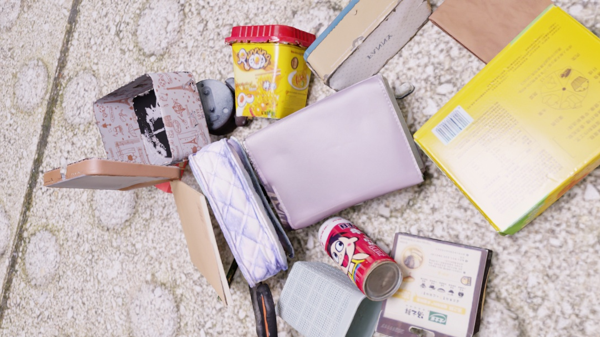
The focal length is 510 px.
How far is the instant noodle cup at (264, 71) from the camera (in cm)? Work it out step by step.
Opposite edges: (270, 24), (270, 118)
Real size: about 13.5 cm
Apparent size = 118 - 24 = 94 px
Depth = focal length * real size / apparent size = 510 * 13.5 / 94 = 73.2 cm
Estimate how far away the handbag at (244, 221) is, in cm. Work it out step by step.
Opposite edges: (208, 144), (275, 275)
Real size: about 19.7 cm
Apparent size = sqrt((275 - 208)^2 + (275 - 144)^2) = 147 px
Depth = focal length * real size / apparent size = 510 * 19.7 / 147 = 68.3 cm
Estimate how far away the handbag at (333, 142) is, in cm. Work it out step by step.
Opposite edges: (262, 185), (406, 122)
Real size: about 20.4 cm
Apparent size = sqrt((406 - 262)^2 + (185 - 122)^2) = 157 px
Depth = focal length * real size / apparent size = 510 * 20.4 / 157 = 66.3 cm
